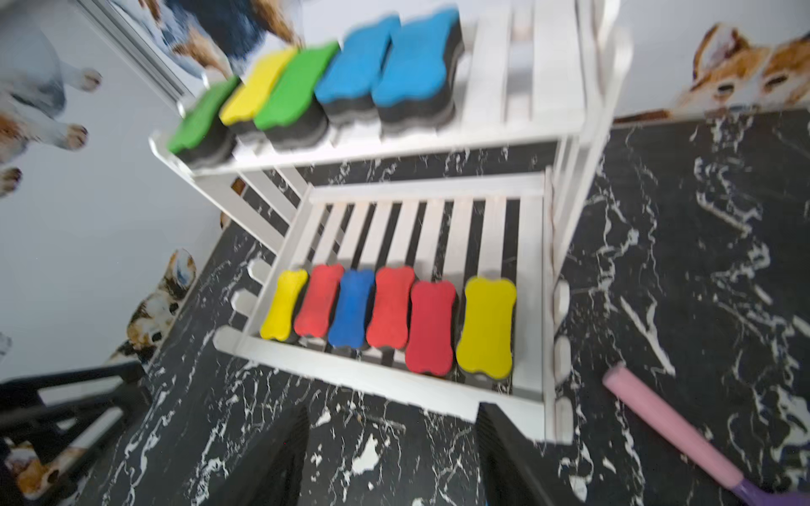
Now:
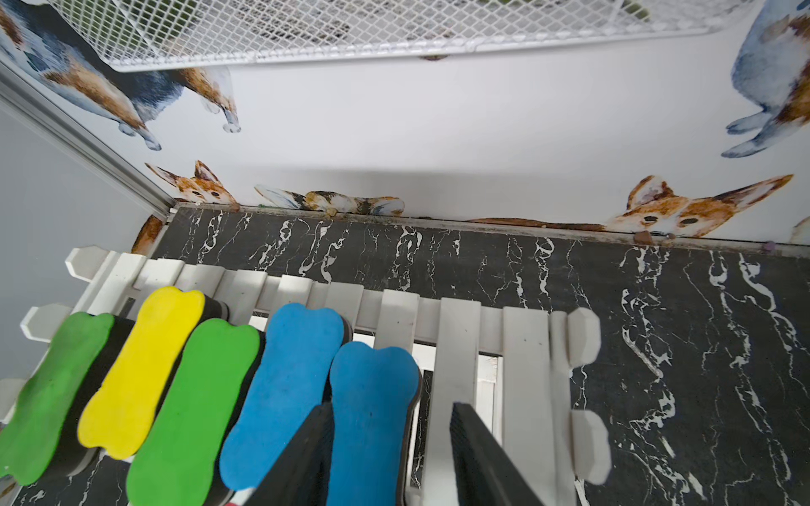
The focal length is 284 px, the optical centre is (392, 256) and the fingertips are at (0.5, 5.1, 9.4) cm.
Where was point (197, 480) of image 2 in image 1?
[301, 102]
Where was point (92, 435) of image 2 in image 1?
[231, 115]
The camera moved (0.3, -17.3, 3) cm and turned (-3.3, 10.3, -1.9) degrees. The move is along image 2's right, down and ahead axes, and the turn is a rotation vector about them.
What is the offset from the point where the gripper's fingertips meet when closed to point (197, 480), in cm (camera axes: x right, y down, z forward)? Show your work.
In image 1: (301, 102)
Lens distortion: small
Corrected for the turn = (301, 102) rotated by (3.3, -10.3, 1.9) degrees = (242, 62)
Disparity in y = 62 - 480 = -418 px
Pixels from centre = 62 - 256 = -194 px
Depth = (focal length * move down - pixels from centre * move ahead) / disparity = (284 * (-17.3) - (-194) * 3) / (-418) = (-4913.2 - (-582)) / (-418) = -4331.2 / (-418) = 10.4 cm
Right of the camera ~ -7.2 cm
Down from the camera ~ 7.7 cm
Offset = (right, down, depth) - fingertips = (-7.2, 7.7, 10.4) - (0.5, 5.1, 9.4) = (-7.7, 2.6, 1.0) cm
Between the fingers? no
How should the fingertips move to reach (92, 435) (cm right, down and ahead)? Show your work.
In image 1: (231, 115)
Lens distortion: small
Corrected for the turn = (231, 115) rotated by (3.3, -10.3, 1.9) degrees = (154, 66)
Disparity in y = 66 - 435 = -369 px
Pixels from centre = 66 - 256 = -190 px
Depth = (focal length * move down - pixels from centre * move ahead) / disparity = (284 * (-17.3) - (-190) * 3) / (-369) = (-4913.2 - (-570)) / (-369) = -4343.2 / (-369) = 11.8 cm
Right of the camera ~ -12.5 cm
Down from the camera ~ 7.0 cm
Offset = (right, down, depth) - fingertips = (-12.5, 7.0, 11.8) - (0.5, 5.1, 9.4) = (-13.0, 1.9, 2.4) cm
Between the fingers? no
